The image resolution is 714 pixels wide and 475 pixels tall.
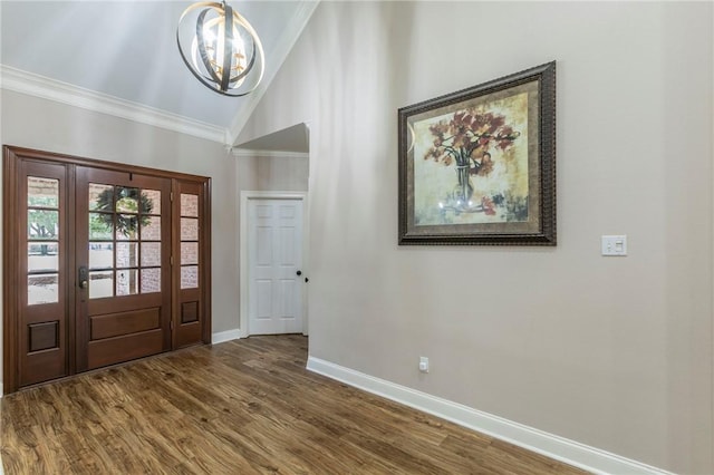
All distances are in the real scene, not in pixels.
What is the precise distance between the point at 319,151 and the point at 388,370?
2.24 m

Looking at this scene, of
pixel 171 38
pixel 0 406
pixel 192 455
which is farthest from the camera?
pixel 171 38

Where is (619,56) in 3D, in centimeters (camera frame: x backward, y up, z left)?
(-194, 104, -151)

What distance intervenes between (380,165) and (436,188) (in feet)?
1.99

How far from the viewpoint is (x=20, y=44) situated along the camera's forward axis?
9.48 ft

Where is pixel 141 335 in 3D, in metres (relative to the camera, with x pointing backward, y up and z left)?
(-3.89, -1.12, 2.48)

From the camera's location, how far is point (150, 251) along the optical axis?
13.0 feet

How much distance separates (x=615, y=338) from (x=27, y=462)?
361 centimetres

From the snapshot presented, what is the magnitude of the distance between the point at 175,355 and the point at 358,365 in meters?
2.36

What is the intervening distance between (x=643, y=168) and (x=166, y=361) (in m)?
4.58

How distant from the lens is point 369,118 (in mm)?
3074

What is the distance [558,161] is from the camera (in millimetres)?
2139

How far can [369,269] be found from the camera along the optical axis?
3.11 metres

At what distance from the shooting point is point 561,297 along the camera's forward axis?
2133 millimetres

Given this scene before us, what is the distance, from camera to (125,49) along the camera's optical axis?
129 inches

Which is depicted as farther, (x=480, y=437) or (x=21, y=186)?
(x=21, y=186)

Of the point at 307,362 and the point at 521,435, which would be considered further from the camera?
the point at 307,362

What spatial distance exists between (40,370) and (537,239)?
444 cm

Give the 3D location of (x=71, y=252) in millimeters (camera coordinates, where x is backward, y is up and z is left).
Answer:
(-3359, -149, 2828)

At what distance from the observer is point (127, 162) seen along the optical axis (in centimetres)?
376

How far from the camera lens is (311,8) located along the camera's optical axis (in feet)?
11.6

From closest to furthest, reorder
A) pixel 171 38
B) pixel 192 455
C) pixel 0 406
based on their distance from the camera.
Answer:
pixel 192 455
pixel 0 406
pixel 171 38

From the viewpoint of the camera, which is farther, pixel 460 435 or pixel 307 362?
pixel 307 362
